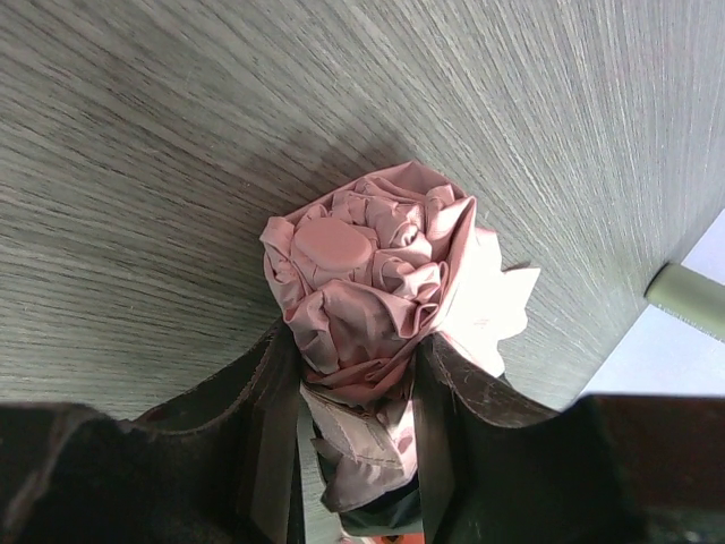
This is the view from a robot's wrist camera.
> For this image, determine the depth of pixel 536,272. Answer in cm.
Depth: 28.3 cm.
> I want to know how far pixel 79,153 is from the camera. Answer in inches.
3.5 in or so.
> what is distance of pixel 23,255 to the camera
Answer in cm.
Its depth is about 9.3 cm.
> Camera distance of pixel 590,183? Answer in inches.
10.6 in, roughly.
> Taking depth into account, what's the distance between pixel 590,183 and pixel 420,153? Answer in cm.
Straight line: 16.3 cm.
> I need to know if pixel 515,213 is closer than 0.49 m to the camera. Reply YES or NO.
YES
